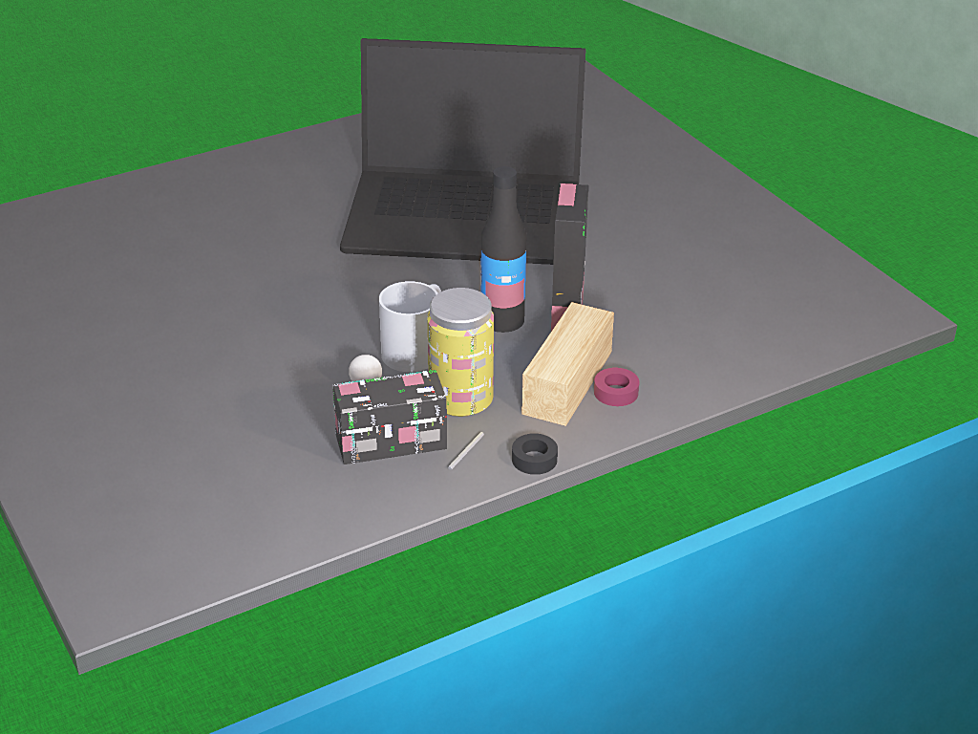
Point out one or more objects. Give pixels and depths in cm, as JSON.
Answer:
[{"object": "box", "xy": [390, 417], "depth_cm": 190.5}]

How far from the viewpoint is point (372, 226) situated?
7.720 feet

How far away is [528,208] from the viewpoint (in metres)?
2.395

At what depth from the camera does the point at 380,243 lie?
2315mm

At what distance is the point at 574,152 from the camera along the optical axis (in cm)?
244.3

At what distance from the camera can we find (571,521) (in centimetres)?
325.0

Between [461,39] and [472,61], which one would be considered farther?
[461,39]

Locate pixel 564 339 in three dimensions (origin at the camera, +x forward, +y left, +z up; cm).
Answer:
(203.4, -9.7, 3.5)

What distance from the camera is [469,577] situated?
3116 millimetres

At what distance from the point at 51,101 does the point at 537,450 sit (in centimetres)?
320.3

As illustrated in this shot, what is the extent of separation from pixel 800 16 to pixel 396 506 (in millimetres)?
3387

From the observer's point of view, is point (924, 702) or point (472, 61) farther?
point (472, 61)

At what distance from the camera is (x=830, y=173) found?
440.7cm

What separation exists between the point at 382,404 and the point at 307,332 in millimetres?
299

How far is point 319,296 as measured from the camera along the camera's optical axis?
2.224 m

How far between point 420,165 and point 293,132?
0.264m

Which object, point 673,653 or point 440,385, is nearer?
point 673,653

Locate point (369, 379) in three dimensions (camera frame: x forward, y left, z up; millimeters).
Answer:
(1936, 146, -16)
